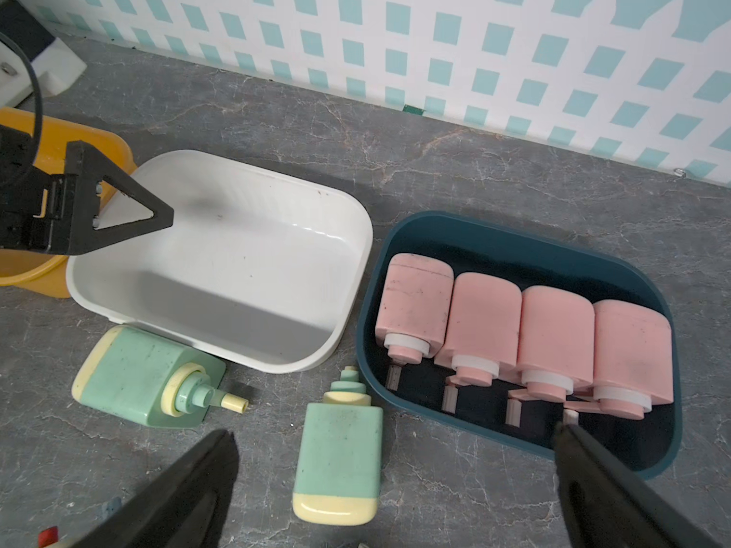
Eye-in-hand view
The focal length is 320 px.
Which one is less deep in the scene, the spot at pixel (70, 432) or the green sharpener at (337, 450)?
The green sharpener at (337, 450)
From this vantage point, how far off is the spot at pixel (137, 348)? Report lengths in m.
Around 0.249 metres
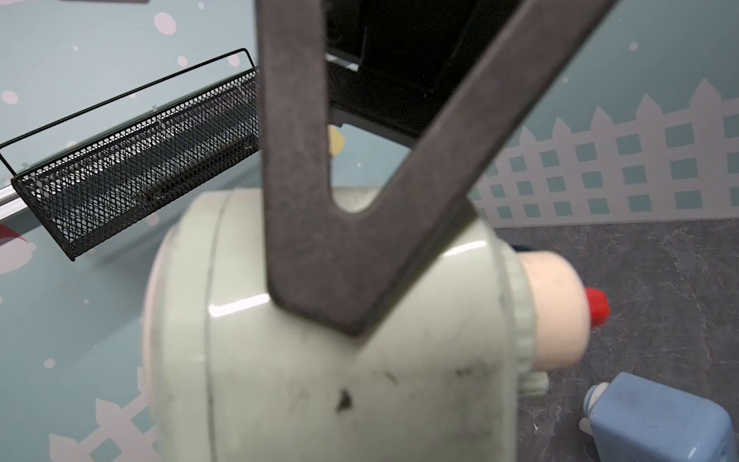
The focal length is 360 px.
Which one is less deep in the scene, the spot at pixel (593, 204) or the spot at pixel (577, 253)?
The spot at pixel (577, 253)
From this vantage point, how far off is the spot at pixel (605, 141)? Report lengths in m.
Around 0.638 metres
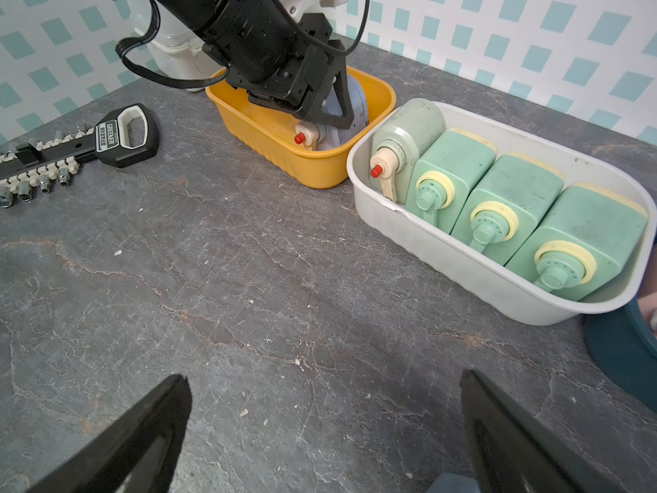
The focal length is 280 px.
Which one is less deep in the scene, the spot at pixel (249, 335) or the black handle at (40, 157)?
The spot at pixel (249, 335)
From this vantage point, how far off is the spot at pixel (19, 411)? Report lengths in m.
Around 0.230 metres
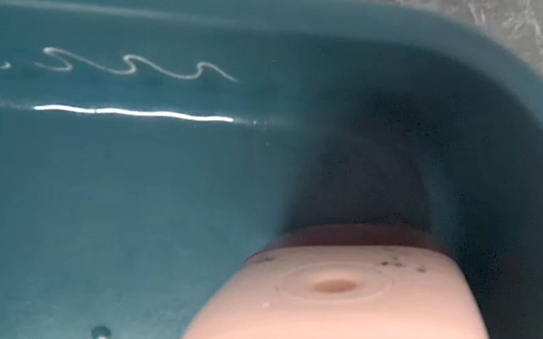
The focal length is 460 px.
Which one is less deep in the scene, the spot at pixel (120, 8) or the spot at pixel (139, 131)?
The spot at pixel (120, 8)
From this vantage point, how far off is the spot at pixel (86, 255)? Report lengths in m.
Around 0.150 metres
